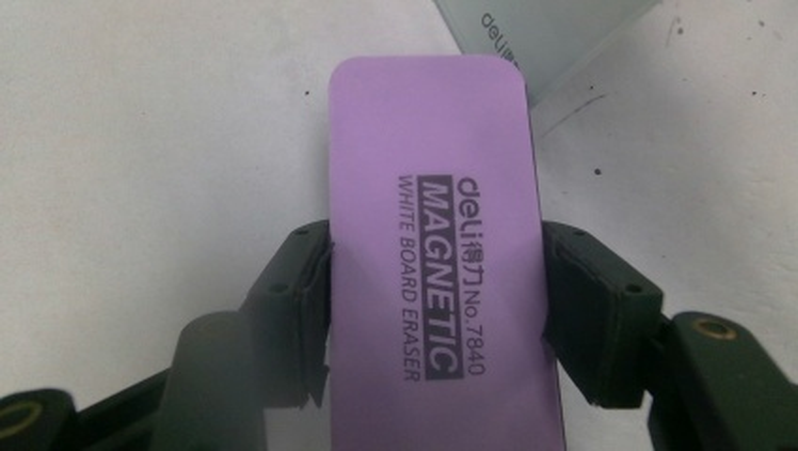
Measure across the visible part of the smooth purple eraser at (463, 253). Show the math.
True size ~ 4.4 cm
Edge pixels: (334, 253), (542, 253)
Size in the image = 542 - 334 = 208 px
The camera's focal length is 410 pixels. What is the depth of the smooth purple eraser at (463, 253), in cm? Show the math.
Distance = focal length * true size / size in the image = 410 * 4.4 / 208 = 8.7 cm
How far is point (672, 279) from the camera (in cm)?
12.7
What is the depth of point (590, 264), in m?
0.075
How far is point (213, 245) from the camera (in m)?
0.119
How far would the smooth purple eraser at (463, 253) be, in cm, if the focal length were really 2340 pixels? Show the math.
Distance = focal length * true size / size in the image = 2340 * 4.4 / 208 = 49.5 cm
